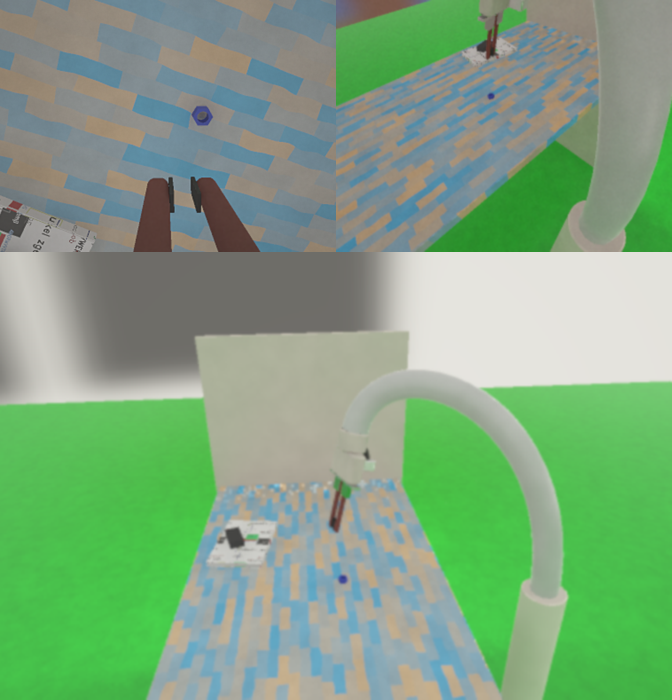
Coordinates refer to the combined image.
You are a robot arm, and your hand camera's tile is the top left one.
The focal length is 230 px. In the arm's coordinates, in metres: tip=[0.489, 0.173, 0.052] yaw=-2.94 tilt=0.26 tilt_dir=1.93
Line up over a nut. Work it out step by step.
Nut: at (204, 121)
Going straight down, the gripper lands at: (169, 119)
Error right in the image ≈ 0.038 m
Error up in the image ≈ -0.001 m
Image right, in the arm's axes = (cos(yaw), sin(yaw)) = (cos(-2.94), sin(-2.94)) = (-0.980, -0.200)
Image up, in the arm's axes = (-sin(yaw), cos(yaw)) = (0.200, -0.980)
Move = error right * image right + error up * image up = 0.038 * (-0.980, -0.200) + (-0.001) * (0.200, -0.980) = (-0.037, -0.007) m
Target = tip + move = (0.489, 0.173) + (-0.037, -0.007) = (0.452, 0.166) m
Distance to move = sqrt((-0.037)^2 + (-0.007)^2) = 0.038 m
Lined up before moving (within 0.02 m)? 0.038 >= 0.02, so no
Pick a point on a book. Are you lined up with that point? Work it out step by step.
Book: at (3, 230)
Going straight down, the gripper lands at: (169, 119)
Error right in the image ≈ -0.192 m
Error up in the image ≈ -0.127 m
Image right, in the arm's axes = (cos(yaw), sin(yaw)) = (cos(-2.94), sin(-2.94)) = (-0.980, -0.200)
Image up, in the arm's axes = (-sin(yaw), cos(yaw)) = (0.200, -0.980)
Move = error right * image right + error up * image up = -0.192 * (-0.980, -0.200) + (-0.127) * (0.200, -0.980) = (0.163, 0.163) m
Target = tip + move = (0.489, 0.173) + (0.163, 0.163) = (0.652, 0.336) m
Distance to move = sqrt(0.163^2 + 0.163^2) = 0.231 m
Lined up (within 0.02 m)? 0.231 >= 0.02, so no
